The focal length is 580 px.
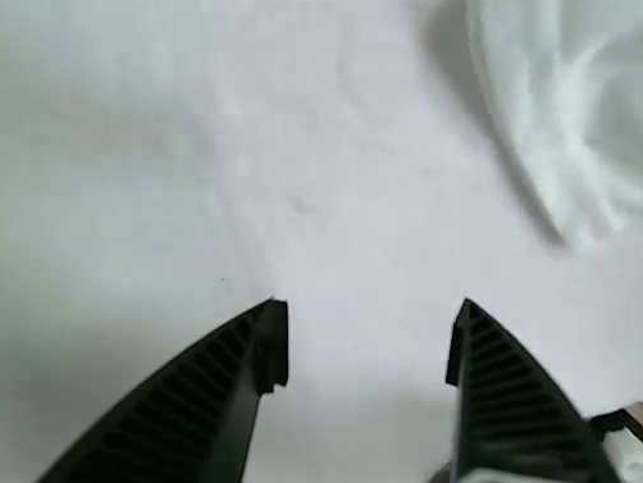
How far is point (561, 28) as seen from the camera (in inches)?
6.80

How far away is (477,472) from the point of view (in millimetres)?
81

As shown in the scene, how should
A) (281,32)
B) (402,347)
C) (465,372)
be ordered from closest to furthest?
(465,372) → (281,32) → (402,347)

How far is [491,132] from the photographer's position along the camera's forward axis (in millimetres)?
188

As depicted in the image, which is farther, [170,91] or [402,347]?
[402,347]

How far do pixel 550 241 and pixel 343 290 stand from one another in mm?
76

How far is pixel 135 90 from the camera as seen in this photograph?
0.552 feet

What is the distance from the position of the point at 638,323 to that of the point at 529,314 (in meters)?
0.047

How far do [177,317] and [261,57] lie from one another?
10.0cm

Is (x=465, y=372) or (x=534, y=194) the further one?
(x=534, y=194)

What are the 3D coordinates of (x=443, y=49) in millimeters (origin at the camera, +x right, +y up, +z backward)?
(36, 56, -172)

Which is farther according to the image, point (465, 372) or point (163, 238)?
point (163, 238)

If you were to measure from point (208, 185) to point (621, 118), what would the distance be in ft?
0.441

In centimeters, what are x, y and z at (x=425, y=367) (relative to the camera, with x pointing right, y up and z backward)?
(4.2, -5.1, -23.9)

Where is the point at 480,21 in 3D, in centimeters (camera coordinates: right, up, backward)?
(4.6, 6.4, -16.9)

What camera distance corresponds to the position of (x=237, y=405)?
0.338 ft

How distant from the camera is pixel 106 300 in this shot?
206 mm

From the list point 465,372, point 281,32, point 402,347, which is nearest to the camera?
point 465,372

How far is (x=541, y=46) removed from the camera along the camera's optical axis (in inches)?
6.88

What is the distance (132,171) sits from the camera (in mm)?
181

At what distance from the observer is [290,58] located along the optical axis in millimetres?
169

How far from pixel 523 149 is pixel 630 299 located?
3.33 inches
